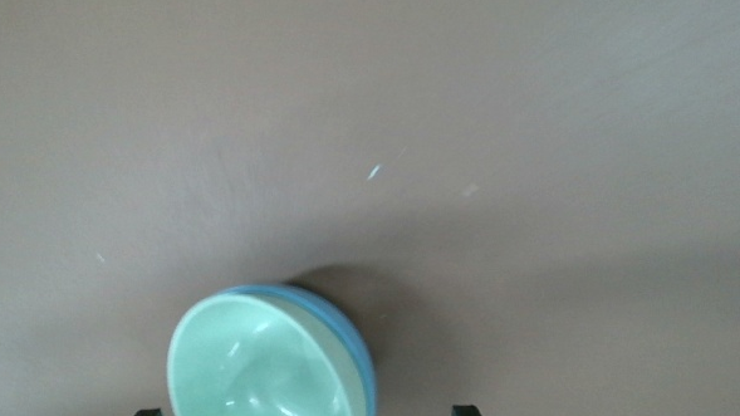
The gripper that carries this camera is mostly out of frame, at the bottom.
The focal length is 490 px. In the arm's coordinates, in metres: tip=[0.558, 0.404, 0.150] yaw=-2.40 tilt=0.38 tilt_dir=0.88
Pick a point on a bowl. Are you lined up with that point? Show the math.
Bowl: pixel (272, 387)
Spot straight below the gripper: (410, 296)
Gap right in the picture ~ -0.086 m
Gap up in the picture ~ -0.064 m
Picture right, in the arm's axes = (cos(yaw), sin(yaw)) = (cos(-2.40), sin(-2.40)) = (-0.737, -0.675)
Picture up, in the arm's axes = (-sin(yaw), cos(yaw)) = (0.675, -0.737)
Move = gap right * picture right + gap up * picture up = -0.086 * (-0.737, -0.675) + (-0.064) * (0.675, -0.737) = (0.020, 0.105) m
Goal = tip + move = (0.558, 0.404) + (0.020, 0.105) = (0.578, 0.509) m
Length of the move = sqrt(0.020**2 + 0.105**2) = 0.107 m
Lined up (within 0.02 m)? 0.107 >= 0.02, so no
